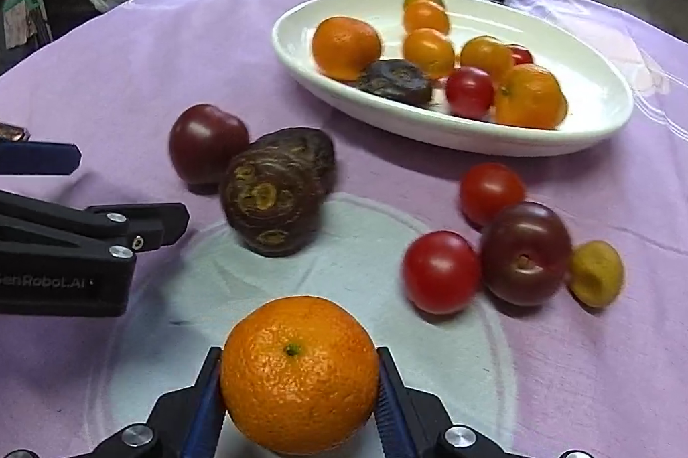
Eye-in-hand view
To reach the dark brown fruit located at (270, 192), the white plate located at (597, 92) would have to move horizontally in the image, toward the left.
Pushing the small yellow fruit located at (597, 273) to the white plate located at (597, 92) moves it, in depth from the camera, farther
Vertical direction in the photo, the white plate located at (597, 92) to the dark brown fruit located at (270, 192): down.
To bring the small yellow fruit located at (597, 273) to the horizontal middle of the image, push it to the left.
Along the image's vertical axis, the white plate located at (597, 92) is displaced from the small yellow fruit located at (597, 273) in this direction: up.
